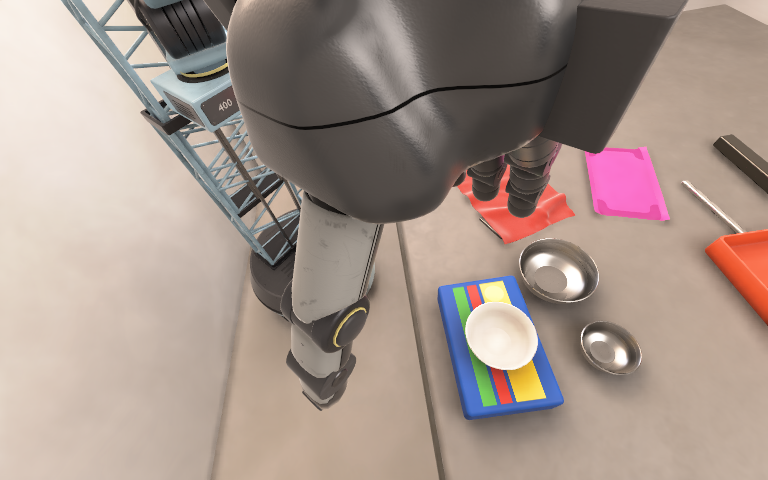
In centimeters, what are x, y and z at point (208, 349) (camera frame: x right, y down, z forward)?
(-77.1, 48.1, 137.9)

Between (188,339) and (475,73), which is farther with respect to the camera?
(188,339)

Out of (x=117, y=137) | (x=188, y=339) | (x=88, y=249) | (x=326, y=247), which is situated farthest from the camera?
(x=188, y=339)

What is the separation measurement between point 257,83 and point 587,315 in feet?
2.44

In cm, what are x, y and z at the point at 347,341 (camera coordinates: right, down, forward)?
(-1.5, 4.2, 13.1)

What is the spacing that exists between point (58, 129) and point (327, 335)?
1.21 metres

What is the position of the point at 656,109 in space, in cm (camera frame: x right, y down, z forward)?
(84.0, -40.2, 96.8)

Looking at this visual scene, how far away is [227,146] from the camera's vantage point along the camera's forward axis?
39.58 inches

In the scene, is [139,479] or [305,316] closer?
[305,316]

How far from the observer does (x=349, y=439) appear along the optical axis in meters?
1.29

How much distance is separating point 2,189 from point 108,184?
0.29 meters

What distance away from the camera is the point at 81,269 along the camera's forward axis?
0.88m

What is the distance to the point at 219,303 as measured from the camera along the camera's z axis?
1.52 m

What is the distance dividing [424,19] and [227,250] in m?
1.81

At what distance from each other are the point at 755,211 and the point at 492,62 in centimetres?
107.0

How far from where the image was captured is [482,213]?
0.80 metres

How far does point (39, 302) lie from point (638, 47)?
1.15 metres

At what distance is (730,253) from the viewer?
24.84 inches

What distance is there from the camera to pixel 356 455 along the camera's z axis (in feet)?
4.12

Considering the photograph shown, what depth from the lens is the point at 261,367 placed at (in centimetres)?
150.0

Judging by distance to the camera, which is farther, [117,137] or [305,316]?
[117,137]

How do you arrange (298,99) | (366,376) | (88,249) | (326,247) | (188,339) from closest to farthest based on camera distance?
(298,99) → (326,247) → (88,249) → (188,339) → (366,376)

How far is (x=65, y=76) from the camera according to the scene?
92.0 cm
